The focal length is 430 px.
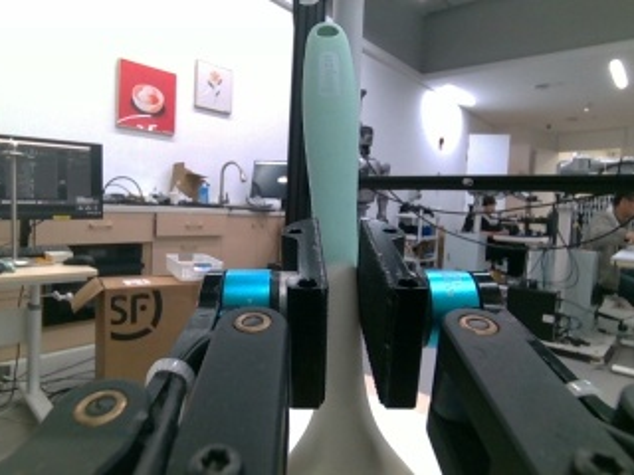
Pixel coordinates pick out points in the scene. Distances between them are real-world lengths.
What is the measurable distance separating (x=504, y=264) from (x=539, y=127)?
222.6cm

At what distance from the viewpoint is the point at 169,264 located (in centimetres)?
200.5

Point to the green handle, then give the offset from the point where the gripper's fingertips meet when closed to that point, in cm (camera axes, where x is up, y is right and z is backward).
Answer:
(329, 129), offset (3.7, -0.1, -0.4)

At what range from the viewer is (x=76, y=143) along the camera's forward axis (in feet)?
5.683

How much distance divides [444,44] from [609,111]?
2225 millimetres

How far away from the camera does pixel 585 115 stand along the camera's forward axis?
564.9 cm

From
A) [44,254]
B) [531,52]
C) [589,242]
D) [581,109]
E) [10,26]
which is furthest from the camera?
[581,109]

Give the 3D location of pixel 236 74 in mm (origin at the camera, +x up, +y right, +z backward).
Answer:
(1381, -680, -3603)

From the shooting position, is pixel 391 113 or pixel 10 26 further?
pixel 391 113

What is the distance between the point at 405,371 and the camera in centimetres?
7.9

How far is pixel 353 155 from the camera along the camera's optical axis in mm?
118

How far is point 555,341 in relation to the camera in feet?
9.546

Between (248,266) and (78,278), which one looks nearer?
(78,278)

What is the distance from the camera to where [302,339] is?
77 mm

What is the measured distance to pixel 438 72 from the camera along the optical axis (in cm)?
544.0

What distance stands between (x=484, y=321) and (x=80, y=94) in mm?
3240

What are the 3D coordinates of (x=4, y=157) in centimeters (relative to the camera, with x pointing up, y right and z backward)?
(29.6, -115.1, -152.4)

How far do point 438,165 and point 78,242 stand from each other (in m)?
4.659
